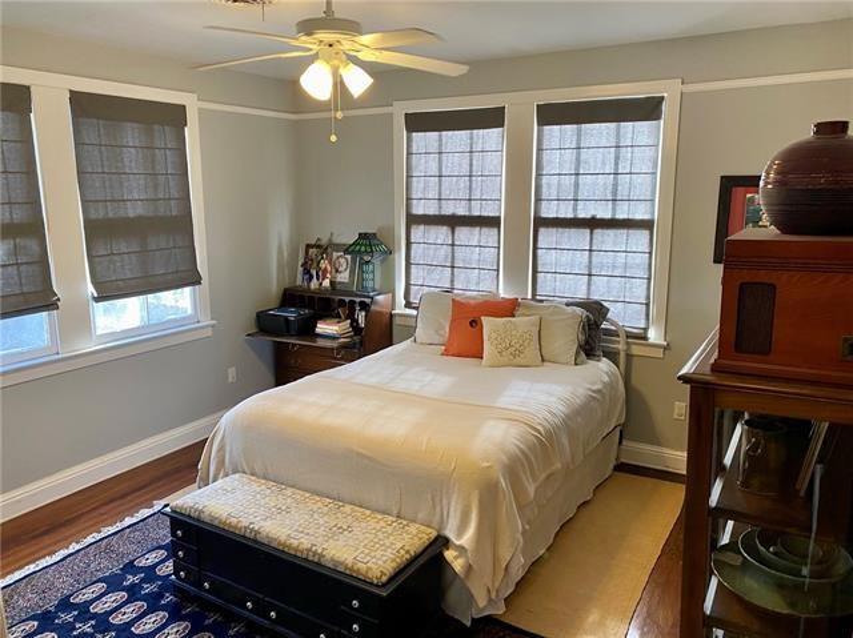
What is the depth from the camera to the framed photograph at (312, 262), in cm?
505.5
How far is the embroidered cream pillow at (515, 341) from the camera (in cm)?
372.9
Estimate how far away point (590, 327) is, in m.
3.902
